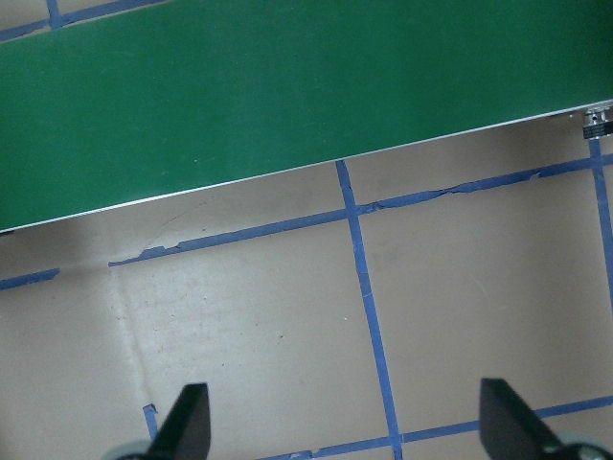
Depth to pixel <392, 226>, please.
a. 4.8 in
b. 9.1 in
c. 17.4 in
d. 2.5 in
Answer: c. 17.4 in
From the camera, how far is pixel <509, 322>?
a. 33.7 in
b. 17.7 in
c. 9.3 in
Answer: b. 17.7 in
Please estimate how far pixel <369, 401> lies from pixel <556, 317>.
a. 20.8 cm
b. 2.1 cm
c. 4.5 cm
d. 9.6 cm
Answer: a. 20.8 cm
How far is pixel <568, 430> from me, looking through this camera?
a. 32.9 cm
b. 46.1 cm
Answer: b. 46.1 cm
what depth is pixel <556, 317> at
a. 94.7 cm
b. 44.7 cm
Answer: b. 44.7 cm
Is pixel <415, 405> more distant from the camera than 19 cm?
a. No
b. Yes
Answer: b. Yes
